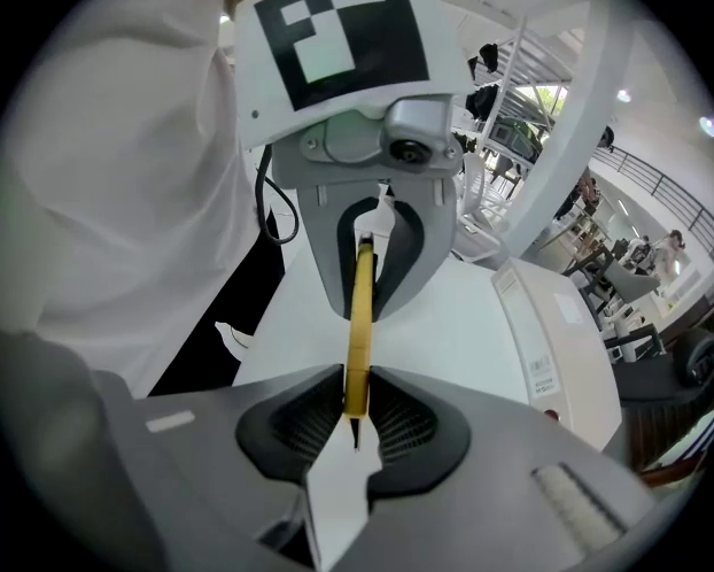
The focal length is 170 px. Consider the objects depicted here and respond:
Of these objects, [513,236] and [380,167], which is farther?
[513,236]

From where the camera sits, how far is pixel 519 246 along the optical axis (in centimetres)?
105.2

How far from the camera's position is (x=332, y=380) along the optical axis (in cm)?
7.5

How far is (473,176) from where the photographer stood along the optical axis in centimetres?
82.7

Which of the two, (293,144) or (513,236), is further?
(513,236)

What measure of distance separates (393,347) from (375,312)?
0.07 m

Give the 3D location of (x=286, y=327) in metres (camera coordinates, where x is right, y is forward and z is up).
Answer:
(-0.077, 0.178, -0.046)

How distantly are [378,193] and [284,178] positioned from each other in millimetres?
65

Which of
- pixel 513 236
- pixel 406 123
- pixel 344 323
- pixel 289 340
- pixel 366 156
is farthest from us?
pixel 513 236

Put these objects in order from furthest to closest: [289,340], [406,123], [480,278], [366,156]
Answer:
[480,278]
[289,340]
[366,156]
[406,123]

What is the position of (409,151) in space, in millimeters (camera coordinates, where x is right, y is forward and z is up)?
(26, 71, 67)

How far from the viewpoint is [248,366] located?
0.15 meters

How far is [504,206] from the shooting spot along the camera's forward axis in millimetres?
1102

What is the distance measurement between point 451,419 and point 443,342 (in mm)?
178

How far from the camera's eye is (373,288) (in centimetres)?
13.5

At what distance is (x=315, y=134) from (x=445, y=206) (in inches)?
3.73

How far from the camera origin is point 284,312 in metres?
0.19

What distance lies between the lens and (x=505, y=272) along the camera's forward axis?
234 millimetres

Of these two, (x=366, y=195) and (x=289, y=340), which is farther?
(x=289, y=340)

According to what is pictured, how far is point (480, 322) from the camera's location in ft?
0.70

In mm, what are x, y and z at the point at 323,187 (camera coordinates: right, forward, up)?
(-23, 105, 66)

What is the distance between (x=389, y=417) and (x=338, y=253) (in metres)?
0.10
